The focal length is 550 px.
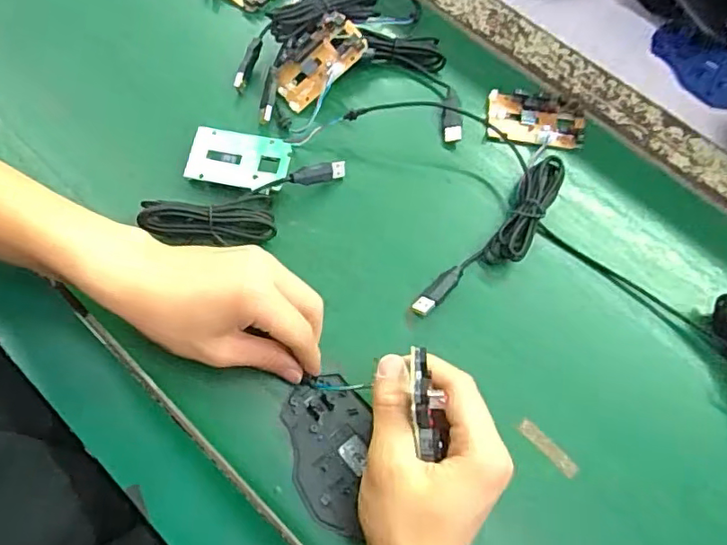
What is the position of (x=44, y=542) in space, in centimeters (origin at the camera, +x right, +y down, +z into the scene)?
(-18.1, 15.4, 29.1)

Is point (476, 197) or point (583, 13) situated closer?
point (476, 197)

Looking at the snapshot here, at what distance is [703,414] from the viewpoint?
41.9 centimetres

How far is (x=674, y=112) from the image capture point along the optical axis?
51.7 cm

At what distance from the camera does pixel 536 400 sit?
16.43 inches

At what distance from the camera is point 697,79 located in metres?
0.537

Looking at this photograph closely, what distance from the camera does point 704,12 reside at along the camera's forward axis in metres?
0.555

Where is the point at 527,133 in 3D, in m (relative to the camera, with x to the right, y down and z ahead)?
(0.133, -0.116, 0.483)

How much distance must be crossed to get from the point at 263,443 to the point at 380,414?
0.344 ft

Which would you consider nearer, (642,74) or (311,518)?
(311,518)

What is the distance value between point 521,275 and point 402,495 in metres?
0.213

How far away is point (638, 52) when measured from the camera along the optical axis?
0.544m

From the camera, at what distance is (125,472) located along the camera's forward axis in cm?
33.7

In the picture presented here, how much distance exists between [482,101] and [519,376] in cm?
23.5

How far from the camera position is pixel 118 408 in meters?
0.355

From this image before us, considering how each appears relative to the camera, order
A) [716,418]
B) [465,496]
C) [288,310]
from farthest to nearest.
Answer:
[716,418] → [288,310] → [465,496]

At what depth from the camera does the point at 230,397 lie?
1.210 ft

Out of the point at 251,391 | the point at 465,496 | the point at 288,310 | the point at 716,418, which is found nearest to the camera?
the point at 465,496

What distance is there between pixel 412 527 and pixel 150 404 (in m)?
0.188

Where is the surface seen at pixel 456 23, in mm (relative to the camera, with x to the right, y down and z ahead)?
(82, -229, 526)

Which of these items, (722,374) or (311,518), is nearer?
(311,518)

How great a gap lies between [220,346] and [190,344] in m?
0.018

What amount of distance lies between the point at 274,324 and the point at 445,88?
28.4cm
